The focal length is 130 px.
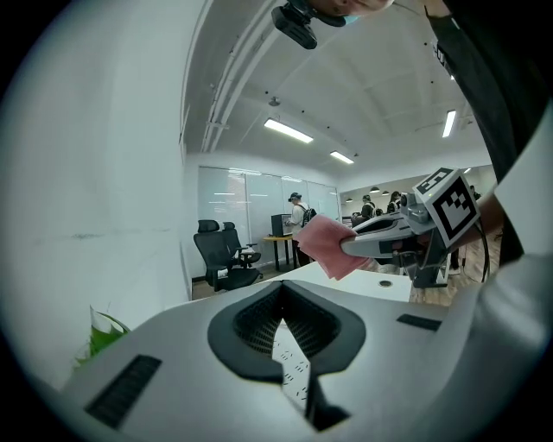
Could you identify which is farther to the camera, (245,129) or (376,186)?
(376,186)

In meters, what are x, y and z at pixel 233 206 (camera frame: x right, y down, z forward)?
(-1.020, -0.309, 2.871)

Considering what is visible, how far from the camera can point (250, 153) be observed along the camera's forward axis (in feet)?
10.245

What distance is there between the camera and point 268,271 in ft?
9.083

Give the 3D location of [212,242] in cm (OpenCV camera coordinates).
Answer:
(-88.5, 29.7, 164.0)

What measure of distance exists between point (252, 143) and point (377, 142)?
4.635 meters

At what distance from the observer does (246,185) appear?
306.7 cm

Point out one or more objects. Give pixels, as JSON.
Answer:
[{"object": "strip", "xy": [289, 367]}]

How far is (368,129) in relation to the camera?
3.181 m

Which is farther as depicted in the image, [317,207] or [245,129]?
[317,207]

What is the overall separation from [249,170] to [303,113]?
205.8 centimetres

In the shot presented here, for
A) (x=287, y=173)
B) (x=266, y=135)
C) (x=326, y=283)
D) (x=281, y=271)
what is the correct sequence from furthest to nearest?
(x=287, y=173), (x=266, y=135), (x=281, y=271), (x=326, y=283)

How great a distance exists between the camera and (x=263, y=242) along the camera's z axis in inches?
127.94

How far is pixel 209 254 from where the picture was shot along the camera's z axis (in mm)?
1505

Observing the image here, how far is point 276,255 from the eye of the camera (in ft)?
9.429

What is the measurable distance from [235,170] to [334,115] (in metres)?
3.028

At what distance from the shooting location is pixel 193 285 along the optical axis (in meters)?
2.069

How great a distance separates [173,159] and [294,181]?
3455 millimetres
